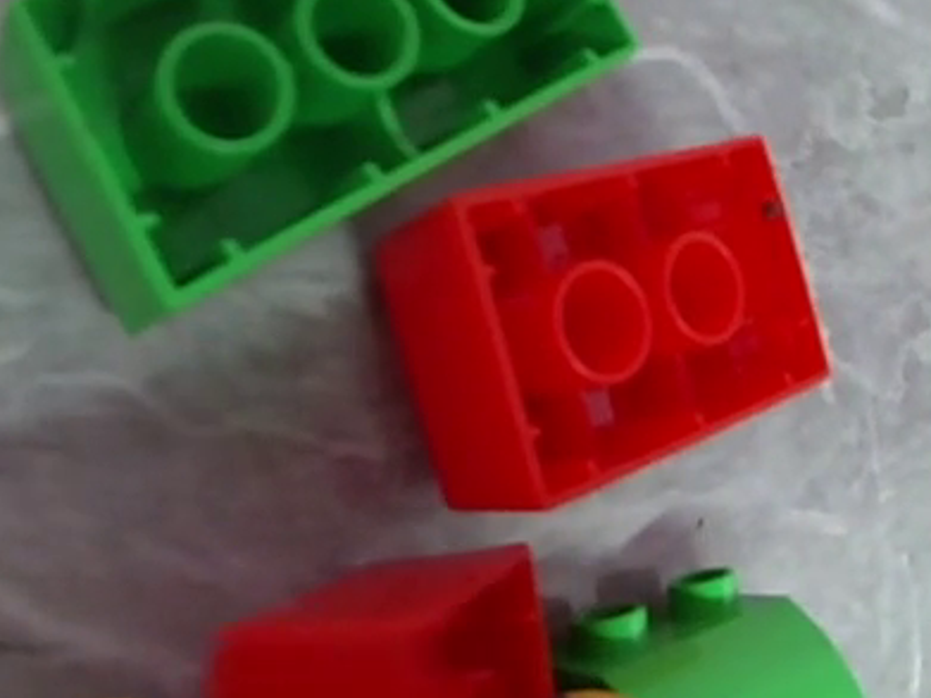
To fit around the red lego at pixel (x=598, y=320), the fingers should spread 3.1 cm.
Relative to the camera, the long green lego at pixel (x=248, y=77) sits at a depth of 9.5 cm.
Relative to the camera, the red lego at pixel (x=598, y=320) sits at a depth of 10.6 cm.
